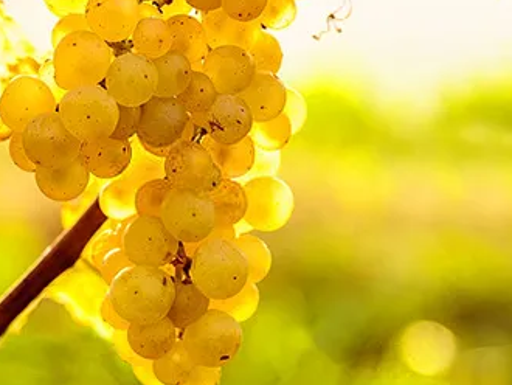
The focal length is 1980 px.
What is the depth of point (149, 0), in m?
0.494
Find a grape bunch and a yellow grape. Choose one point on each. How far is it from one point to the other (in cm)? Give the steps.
Grape bunch: at (176, 110), depth ≈ 48.6 cm
Yellow grape: at (141, 294), depth ≈ 49.4 cm
Offset in the image plane ≈ 4.6 cm
Depth offset = 49.4 - 48.6 = 0.8 cm
Total distance = √(offset in the image plane² + depth offset²) = √(4.6² + 0.8²) = 4.7 cm
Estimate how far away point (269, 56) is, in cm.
51.4
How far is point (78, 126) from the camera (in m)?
0.474
